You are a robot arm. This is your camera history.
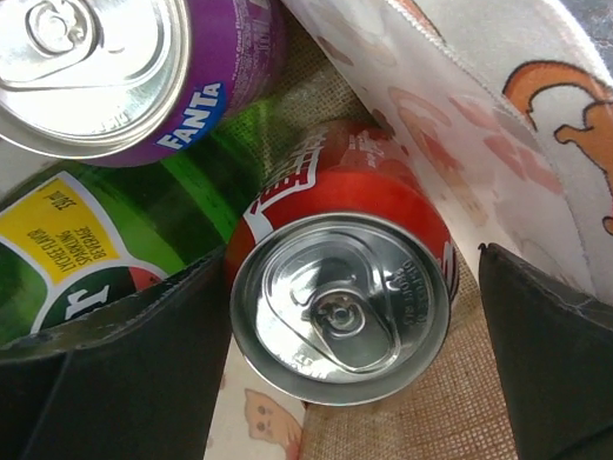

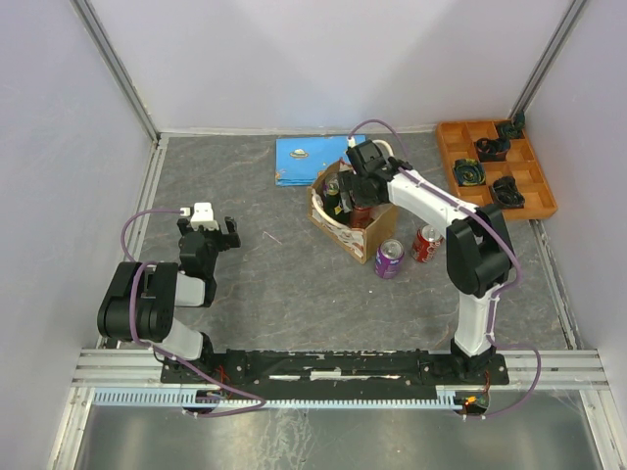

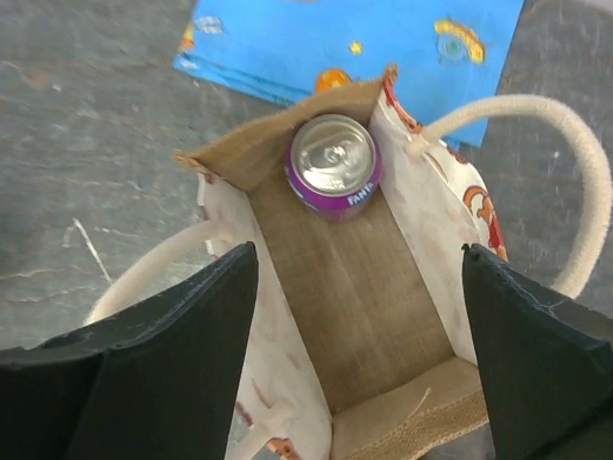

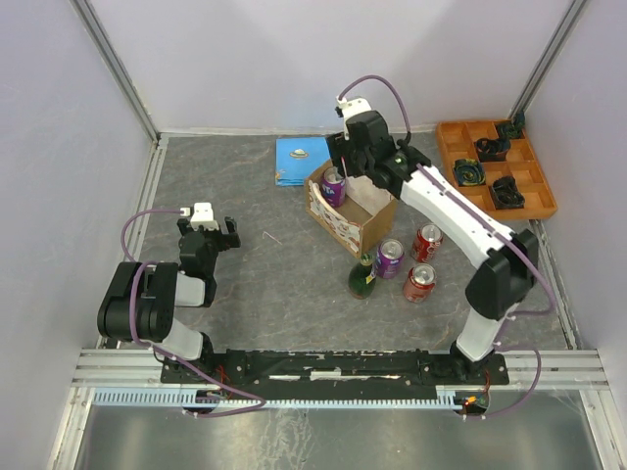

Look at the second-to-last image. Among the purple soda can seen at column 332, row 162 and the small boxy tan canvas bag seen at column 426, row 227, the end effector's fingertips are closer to the purple soda can.
